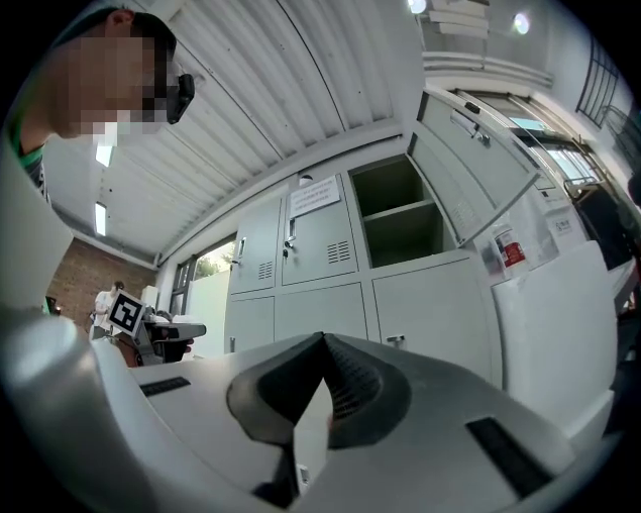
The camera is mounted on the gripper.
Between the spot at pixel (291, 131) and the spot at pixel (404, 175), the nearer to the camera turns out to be the spot at pixel (404, 175).
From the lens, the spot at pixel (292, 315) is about 447 millimeters away.
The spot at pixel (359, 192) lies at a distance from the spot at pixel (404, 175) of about 212 millimeters.
